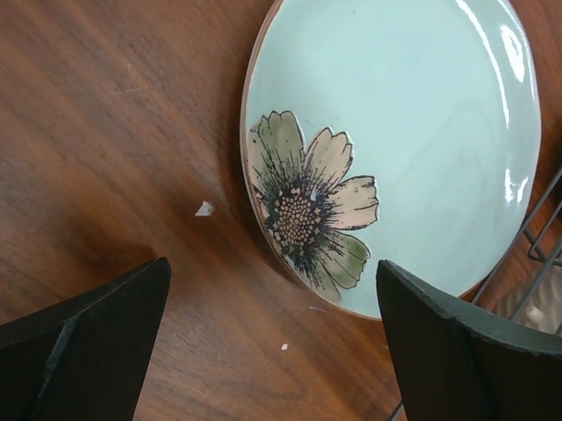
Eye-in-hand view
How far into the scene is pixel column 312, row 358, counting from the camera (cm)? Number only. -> 20.2
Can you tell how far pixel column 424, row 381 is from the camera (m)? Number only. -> 0.096
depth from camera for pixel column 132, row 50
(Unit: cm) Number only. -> 14.9
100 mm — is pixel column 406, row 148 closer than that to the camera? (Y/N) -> N
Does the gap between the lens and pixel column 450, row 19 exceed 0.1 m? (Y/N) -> Y
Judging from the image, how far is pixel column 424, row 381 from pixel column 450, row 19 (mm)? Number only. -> 190
